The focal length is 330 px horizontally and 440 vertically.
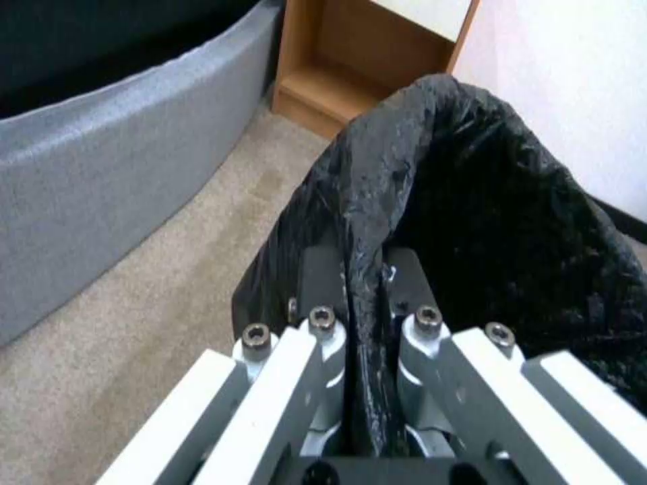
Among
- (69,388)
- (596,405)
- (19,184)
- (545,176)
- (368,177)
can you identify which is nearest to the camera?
(596,405)

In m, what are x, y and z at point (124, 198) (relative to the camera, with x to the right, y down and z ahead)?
(-0.278, -0.045, 0.453)

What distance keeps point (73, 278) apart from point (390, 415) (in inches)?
18.87

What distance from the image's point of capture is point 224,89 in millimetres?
595

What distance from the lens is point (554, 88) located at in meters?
0.954

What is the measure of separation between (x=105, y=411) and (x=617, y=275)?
48.3cm

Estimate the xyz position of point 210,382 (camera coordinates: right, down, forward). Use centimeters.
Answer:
(-2.6, 2.4, 7.5)

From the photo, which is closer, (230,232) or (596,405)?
(596,405)

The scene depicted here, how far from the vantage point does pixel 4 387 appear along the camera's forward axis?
14.10 inches

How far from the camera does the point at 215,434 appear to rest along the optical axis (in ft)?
0.238

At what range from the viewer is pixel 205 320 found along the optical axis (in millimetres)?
474

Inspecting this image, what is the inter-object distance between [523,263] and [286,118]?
2.416 ft

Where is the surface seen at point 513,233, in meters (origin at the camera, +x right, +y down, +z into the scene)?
(0.134, -0.005, 0.235)

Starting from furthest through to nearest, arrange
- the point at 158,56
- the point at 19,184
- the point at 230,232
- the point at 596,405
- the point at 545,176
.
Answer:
1. the point at 230,232
2. the point at 158,56
3. the point at 19,184
4. the point at 545,176
5. the point at 596,405

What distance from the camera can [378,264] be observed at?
4.44 inches

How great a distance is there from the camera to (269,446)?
0.201 feet

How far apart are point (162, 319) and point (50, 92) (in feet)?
0.782

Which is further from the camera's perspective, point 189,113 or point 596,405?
point 189,113

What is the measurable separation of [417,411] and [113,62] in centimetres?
48.9

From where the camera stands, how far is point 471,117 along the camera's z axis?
0.195 m

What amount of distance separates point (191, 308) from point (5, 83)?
0.899 feet

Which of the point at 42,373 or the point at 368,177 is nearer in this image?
the point at 368,177

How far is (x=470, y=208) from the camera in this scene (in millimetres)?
237
